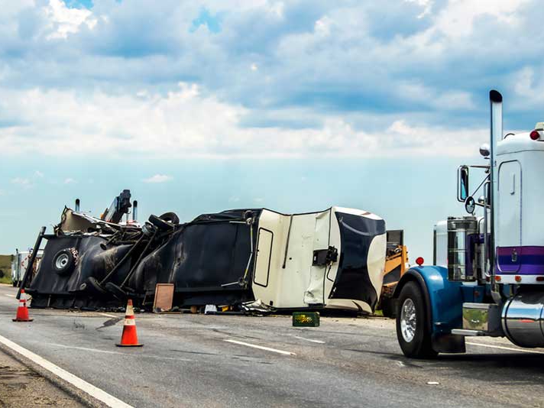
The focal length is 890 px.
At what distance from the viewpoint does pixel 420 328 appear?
478 inches

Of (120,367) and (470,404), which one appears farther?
(120,367)

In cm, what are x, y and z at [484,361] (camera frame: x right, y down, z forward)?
(292, 216, 1227)

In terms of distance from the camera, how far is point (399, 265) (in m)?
25.1

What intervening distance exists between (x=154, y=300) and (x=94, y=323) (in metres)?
4.87

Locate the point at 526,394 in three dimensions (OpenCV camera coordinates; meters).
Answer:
(2.56, 1.92, 9.02)

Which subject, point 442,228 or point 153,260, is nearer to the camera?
point 442,228

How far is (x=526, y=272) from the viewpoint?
10445mm

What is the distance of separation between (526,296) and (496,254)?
70 cm

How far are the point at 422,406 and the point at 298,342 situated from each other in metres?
7.21

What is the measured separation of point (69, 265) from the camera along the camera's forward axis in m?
26.7

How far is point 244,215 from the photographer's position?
24.6 metres

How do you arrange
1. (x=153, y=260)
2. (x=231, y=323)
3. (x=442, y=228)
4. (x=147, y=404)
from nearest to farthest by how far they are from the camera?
(x=147, y=404) < (x=442, y=228) < (x=231, y=323) < (x=153, y=260)

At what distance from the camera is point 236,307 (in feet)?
78.8

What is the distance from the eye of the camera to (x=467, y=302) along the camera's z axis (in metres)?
11.7

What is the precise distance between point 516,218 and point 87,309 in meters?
17.5

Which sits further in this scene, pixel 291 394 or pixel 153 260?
pixel 153 260

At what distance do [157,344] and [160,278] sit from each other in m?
10.8

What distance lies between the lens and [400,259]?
82.2 ft

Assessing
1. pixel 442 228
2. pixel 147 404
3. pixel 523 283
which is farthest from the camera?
pixel 442 228

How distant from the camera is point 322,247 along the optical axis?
2364cm

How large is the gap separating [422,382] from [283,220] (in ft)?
49.7

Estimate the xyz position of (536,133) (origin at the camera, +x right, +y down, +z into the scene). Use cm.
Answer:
(313, -84, 1058)
